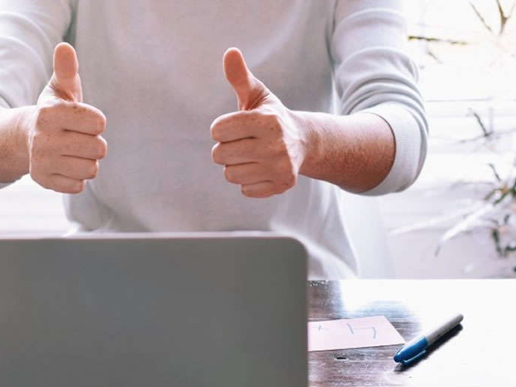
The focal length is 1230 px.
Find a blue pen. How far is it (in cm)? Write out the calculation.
Location: (425, 341)
Edge pixels: (396, 361), (462, 314)
Apparent span = √((462 - 396)² + (361 - 314)²) = 81 px
Physical span ≈ 6.0 cm
Depth = focal length · physical span / apparent span = 1230 · 6.0 / 81 = 91.1 cm
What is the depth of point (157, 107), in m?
1.276
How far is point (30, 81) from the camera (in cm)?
127.9
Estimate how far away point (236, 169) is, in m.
0.973
